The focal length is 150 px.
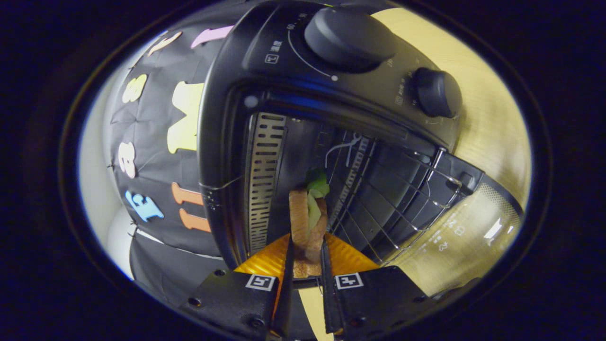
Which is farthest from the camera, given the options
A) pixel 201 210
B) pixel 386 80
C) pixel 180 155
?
pixel 201 210

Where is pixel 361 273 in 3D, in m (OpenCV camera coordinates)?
(0.029, 0.062, 0.061)

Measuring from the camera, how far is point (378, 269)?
0.201ft

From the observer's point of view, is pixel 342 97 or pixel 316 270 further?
pixel 316 270

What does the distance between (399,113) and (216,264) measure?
1027 millimetres

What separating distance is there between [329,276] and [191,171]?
64.6cm

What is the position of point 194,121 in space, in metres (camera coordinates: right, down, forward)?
(-0.434, -0.229, 0.429)

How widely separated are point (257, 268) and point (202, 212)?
2.155 feet

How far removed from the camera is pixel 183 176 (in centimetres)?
48.5

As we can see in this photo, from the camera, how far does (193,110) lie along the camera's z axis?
41.2cm

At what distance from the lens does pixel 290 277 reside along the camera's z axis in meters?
0.069

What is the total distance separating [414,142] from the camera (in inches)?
3.43

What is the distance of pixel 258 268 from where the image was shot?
75mm

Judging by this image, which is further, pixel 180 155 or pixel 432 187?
pixel 180 155

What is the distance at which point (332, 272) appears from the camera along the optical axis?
0.230 feet

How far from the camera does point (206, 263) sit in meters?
0.581
